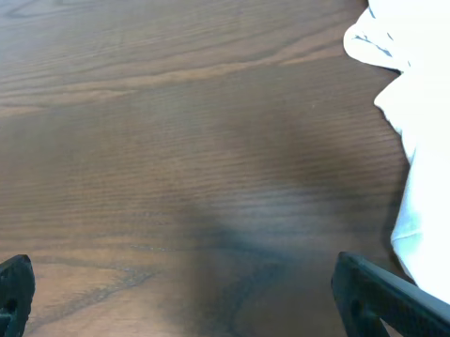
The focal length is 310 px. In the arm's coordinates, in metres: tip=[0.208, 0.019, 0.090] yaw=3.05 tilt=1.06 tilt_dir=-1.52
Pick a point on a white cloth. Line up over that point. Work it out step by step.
White cloth: pixel (415, 37)
Spot straight below the gripper: (223, 324)
Gap right in the picture ≈ 0.165 m
Gap up in the picture ≈ 0.191 m
Picture right, in the arm's axes = (cos(yaw), sin(yaw)) = (cos(3.05), sin(3.05)) = (-0.996, 0.091)
Picture up, in the arm's axes = (-sin(yaw), cos(yaw)) = (-0.091, -0.996)
Move = gap right × picture right + gap up × picture up = 0.165 × (-0.996, 0.091) + 0.191 × (-0.091, -0.996) = (-0.182, -0.175) m
New position = tip + move = (0.208, 0.019) + (-0.182, -0.175) = (0.026, -0.156) m
Distance to move = √((-0.182)² + (-0.175)²) = 0.252 m
Lined up before moving (within 0.02 m)? 0.252 ≥ 0.02, so no
